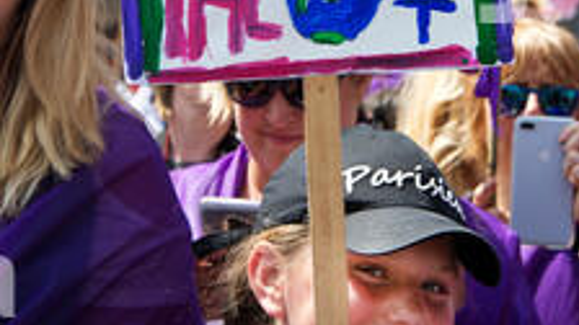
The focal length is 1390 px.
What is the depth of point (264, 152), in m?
2.43
